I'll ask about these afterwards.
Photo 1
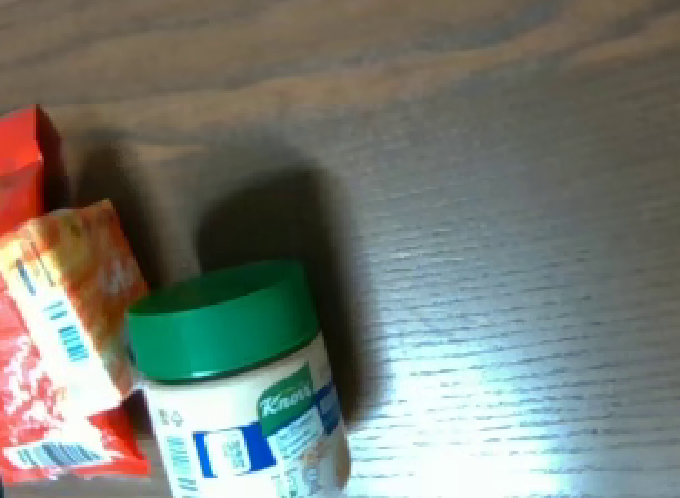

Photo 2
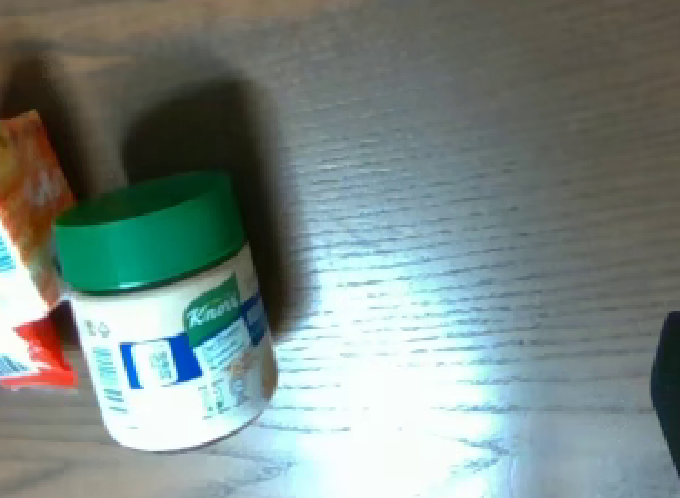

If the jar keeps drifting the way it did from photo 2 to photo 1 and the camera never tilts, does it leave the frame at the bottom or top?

Bottom

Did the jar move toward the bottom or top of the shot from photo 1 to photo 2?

Top

